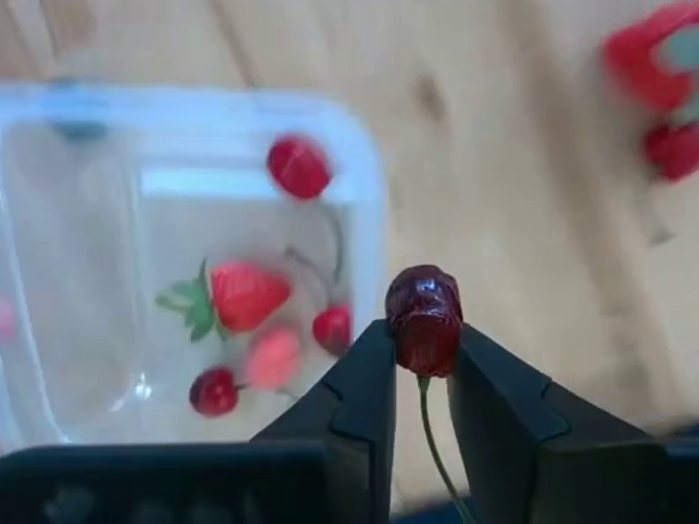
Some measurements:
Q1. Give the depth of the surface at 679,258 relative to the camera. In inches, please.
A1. around 6.8 inches

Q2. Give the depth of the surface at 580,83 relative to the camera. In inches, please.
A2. around 6.7 inches

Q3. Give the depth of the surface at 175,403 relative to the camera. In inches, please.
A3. around 10.9 inches

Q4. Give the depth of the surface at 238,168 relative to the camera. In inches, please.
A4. around 8.8 inches

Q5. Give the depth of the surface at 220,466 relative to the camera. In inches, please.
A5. around 1.4 inches

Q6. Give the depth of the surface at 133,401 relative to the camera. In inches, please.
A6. around 11.3 inches

